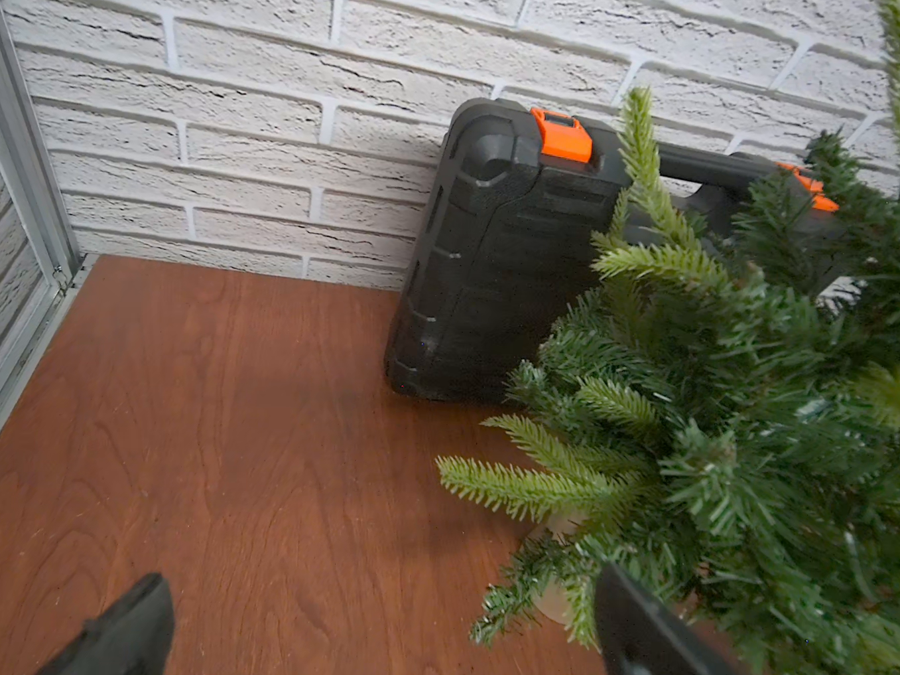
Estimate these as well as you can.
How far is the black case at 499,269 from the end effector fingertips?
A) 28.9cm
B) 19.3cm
A) 28.9cm
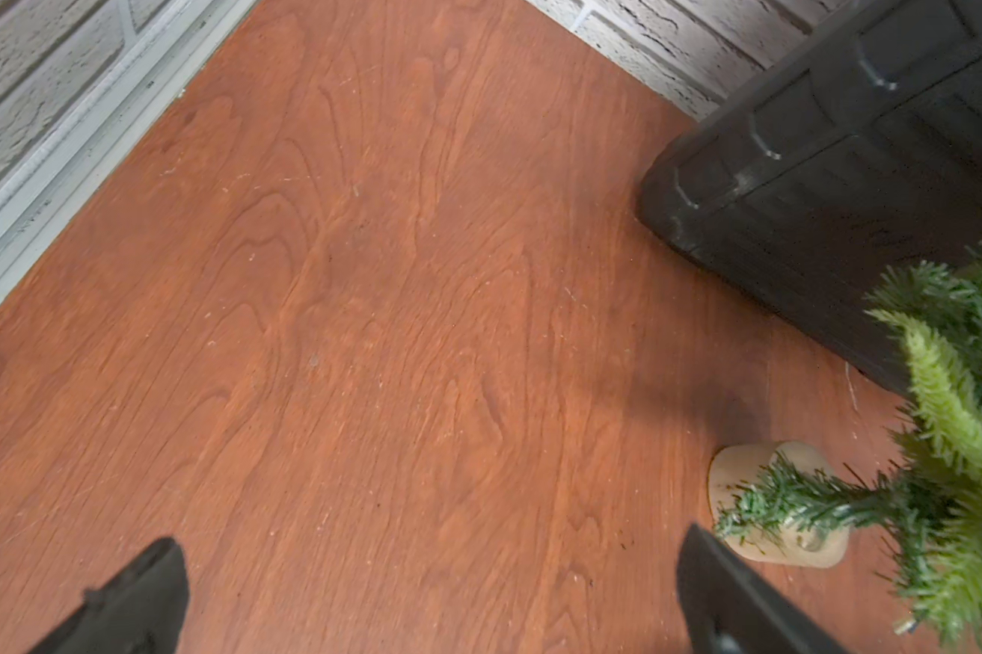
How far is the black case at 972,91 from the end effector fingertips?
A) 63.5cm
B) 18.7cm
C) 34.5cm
C) 34.5cm
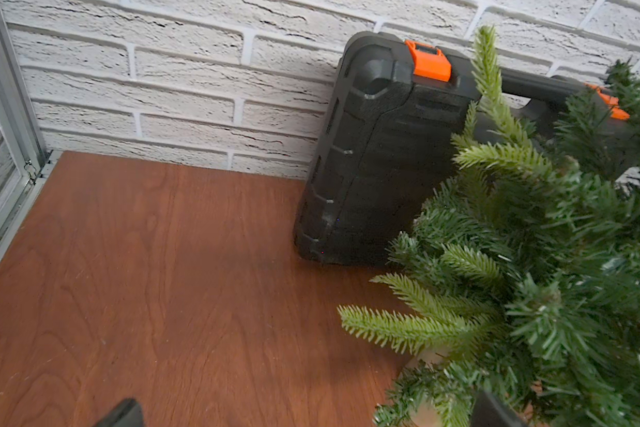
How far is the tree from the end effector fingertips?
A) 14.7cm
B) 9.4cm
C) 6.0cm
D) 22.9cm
D) 22.9cm
